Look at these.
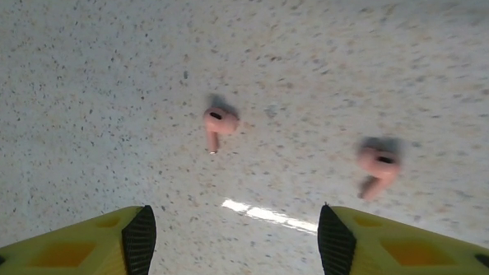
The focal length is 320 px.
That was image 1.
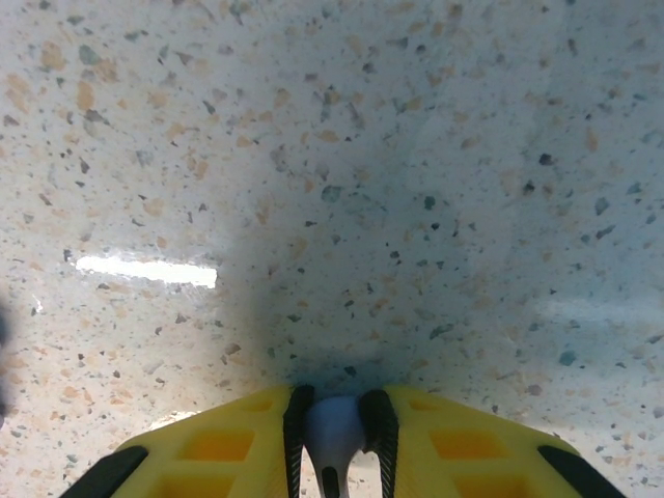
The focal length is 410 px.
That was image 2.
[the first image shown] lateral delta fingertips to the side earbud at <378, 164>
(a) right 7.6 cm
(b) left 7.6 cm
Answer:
(a)
